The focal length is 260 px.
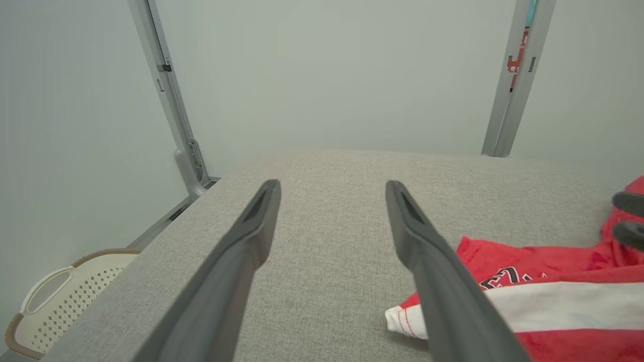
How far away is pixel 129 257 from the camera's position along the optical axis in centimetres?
61.5

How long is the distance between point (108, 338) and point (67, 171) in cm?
52.4

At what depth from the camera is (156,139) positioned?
76.6 centimetres

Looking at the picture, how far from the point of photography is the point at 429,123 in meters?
0.729

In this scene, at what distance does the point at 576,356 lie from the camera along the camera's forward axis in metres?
0.166

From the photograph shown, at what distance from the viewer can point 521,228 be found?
0.920ft

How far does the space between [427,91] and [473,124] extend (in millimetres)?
158

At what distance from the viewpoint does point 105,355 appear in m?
0.208

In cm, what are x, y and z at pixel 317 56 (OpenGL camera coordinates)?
(-1.2, 34.3, -71.0)

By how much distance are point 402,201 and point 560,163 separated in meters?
0.481

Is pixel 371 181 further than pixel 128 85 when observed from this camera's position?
No

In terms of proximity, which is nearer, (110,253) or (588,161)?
(110,253)

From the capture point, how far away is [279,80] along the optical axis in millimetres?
771

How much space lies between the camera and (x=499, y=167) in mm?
406

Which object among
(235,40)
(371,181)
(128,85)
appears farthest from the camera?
(235,40)

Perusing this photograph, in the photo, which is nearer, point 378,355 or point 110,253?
point 378,355

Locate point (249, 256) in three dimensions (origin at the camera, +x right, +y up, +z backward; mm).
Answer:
(-21, -22, -77)

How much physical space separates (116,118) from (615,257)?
35.73 inches

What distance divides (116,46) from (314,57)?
1.605 ft

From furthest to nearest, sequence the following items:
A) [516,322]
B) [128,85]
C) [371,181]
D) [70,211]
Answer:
[128,85], [70,211], [371,181], [516,322]

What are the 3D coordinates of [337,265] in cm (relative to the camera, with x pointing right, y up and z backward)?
(1.6, -8.4, -26.2)

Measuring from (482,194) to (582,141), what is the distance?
0.577m

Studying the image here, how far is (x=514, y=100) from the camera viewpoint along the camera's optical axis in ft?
2.124
